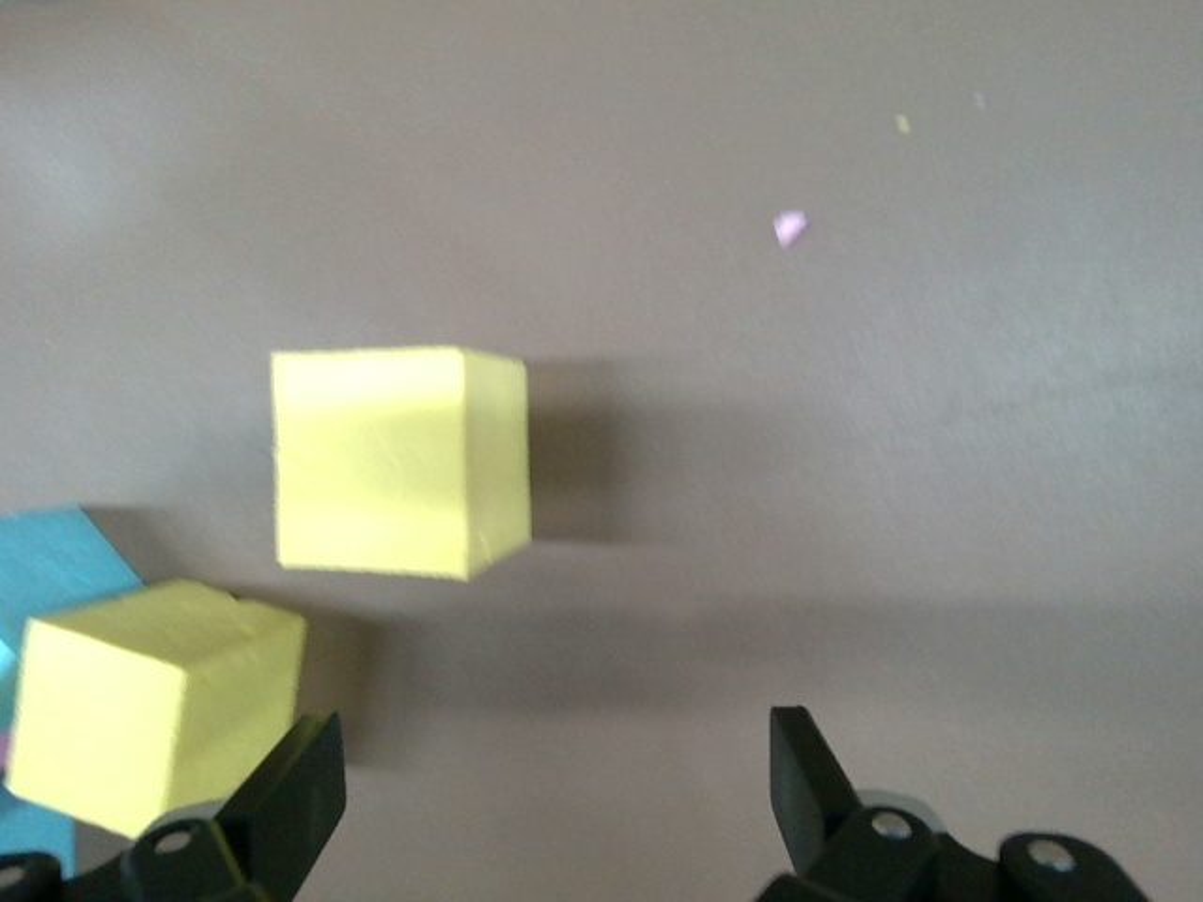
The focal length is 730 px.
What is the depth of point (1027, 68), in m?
0.222
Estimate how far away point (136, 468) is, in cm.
29.6
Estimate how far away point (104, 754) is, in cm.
23.0
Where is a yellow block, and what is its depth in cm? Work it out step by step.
Position in the image: (403, 474)
Edges: (277, 468), (527, 461)
Apparent size = √((527 - 277)² + (468 - 461)²) = 250 px
Actual size ≈ 8.0 cm
Depth = focal length × actual size / apparent size = 730 × 8.0 / 250 = 23.4 cm
